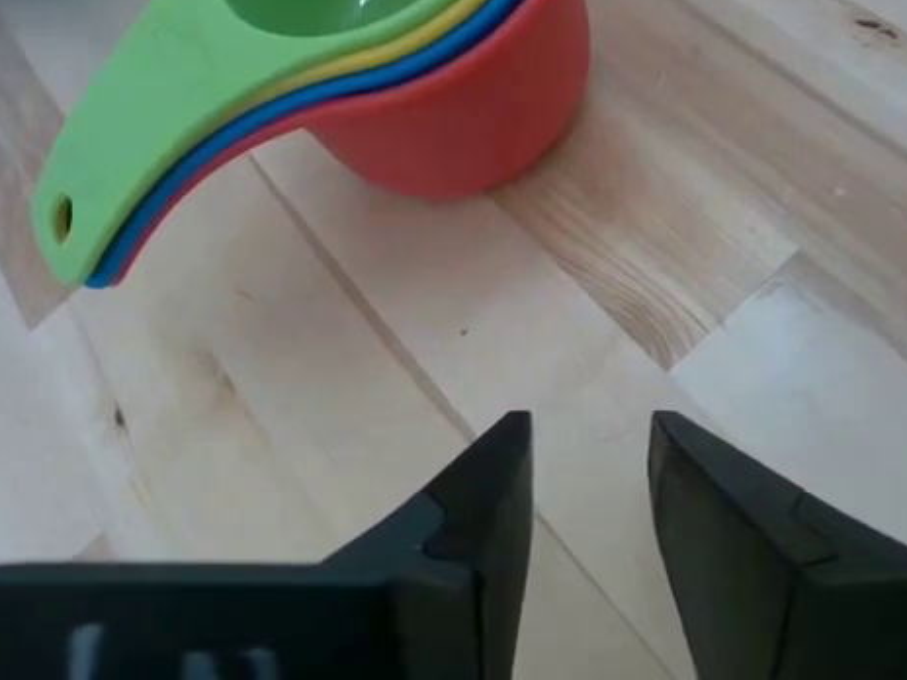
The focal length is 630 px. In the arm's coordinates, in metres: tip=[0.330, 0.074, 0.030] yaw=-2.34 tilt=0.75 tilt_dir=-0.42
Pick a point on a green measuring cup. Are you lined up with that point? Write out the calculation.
Green measuring cup: at (227, 32)
Going straight down, the gripper lands at: (628, 467)
Gap right in the image: about -0.065 m
Gap up in the image: about 0.079 m
Image right, in the arm's axes = (cos(yaw), sin(yaw)) = (cos(-2.34), sin(-2.34)) = (-0.696, -0.718)
Image up, in the arm's axes = (-sin(yaw), cos(yaw)) = (0.718, -0.696)
Move = gap right * image right + gap up * image up = -0.065 * (-0.696, -0.718) + 0.079 * (0.718, -0.696) = (0.102, -0.008) m
Target = tip + move = (0.330, 0.074) + (0.102, -0.008) = (0.432, 0.066) m
Distance to move = sqrt(0.102^2 + (-0.008)^2) = 0.102 m
Lined up (within 0.02 m)? 0.102 >= 0.02, so no
